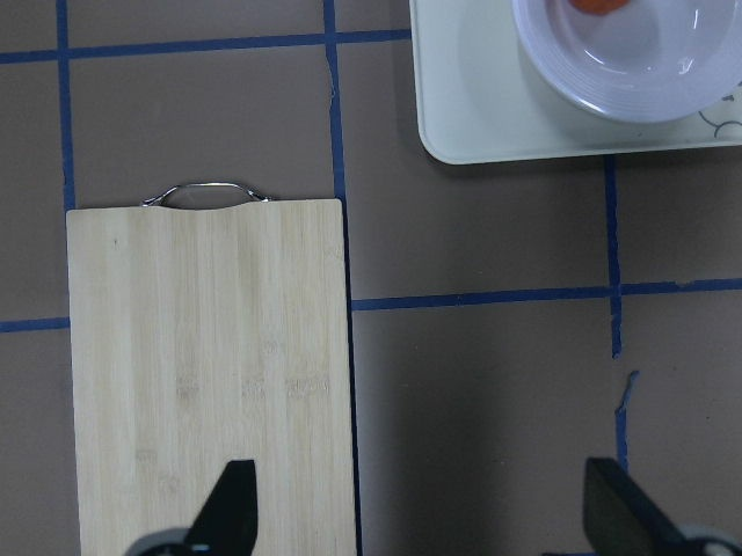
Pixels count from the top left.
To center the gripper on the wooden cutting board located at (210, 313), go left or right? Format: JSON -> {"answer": "left"}
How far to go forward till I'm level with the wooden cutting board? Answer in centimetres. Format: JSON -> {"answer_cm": 30.6}
